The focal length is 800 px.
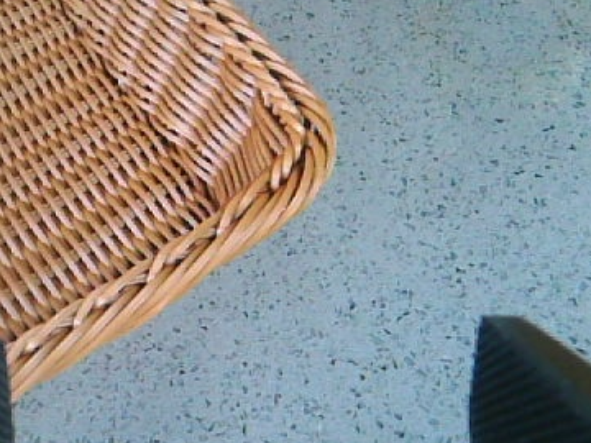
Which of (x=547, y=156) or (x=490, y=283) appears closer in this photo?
(x=490, y=283)

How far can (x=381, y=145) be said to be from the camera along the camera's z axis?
33.1cm

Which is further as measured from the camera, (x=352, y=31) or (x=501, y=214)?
(x=352, y=31)

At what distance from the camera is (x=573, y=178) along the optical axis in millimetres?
317

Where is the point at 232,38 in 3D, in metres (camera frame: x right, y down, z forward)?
(-0.022, -0.064, 0.277)

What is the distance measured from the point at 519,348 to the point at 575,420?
14 millimetres

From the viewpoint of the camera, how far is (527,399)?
9.8cm

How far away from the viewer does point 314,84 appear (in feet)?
1.145

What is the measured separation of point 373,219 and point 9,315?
0.457ft

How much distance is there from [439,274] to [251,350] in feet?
0.244

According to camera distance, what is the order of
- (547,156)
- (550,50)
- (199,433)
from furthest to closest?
(550,50), (547,156), (199,433)

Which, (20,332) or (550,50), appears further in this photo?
(550,50)

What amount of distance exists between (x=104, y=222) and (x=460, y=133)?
0.484 ft

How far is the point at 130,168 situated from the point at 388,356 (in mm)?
122

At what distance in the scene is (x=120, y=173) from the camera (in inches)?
12.37

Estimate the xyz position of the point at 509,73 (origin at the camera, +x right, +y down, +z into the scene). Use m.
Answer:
(0.091, -0.063, 0.344)

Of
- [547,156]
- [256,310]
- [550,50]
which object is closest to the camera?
[256,310]

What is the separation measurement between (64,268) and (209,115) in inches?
3.05

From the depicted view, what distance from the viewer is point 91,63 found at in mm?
347

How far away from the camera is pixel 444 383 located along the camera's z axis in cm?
28.1

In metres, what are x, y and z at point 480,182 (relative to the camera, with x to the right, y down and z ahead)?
(0.072, -0.015, 0.319)

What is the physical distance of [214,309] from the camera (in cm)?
29.7

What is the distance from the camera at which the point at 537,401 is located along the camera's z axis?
0.096 meters
